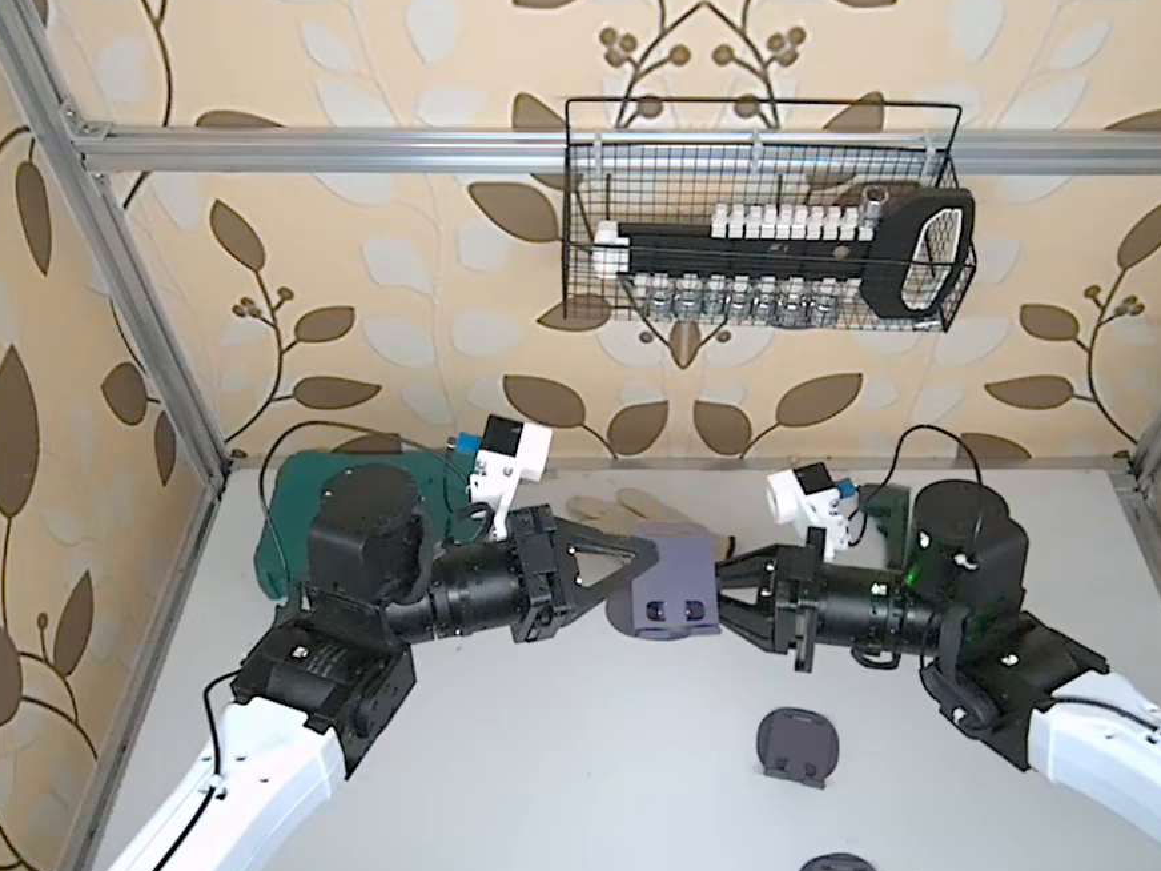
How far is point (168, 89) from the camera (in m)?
0.910
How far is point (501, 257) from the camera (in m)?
1.027
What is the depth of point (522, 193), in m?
0.974
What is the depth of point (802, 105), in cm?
90.9
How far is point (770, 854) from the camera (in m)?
0.921
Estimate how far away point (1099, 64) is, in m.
0.878
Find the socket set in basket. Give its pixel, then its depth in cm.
(903, 252), 85.1 cm
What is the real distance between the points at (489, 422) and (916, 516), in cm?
28.5
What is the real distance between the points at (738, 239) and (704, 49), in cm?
18.6
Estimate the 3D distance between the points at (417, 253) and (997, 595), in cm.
70.8
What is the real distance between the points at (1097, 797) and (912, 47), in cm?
67.4
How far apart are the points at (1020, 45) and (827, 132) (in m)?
0.177
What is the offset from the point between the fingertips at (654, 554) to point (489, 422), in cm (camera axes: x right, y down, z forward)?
-11.1, -8.9, -0.8
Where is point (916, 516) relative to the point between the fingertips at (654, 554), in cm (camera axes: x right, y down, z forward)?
16.1, -2.3, -6.1
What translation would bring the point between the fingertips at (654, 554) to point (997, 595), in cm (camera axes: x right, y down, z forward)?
21.1, 2.6, -6.0
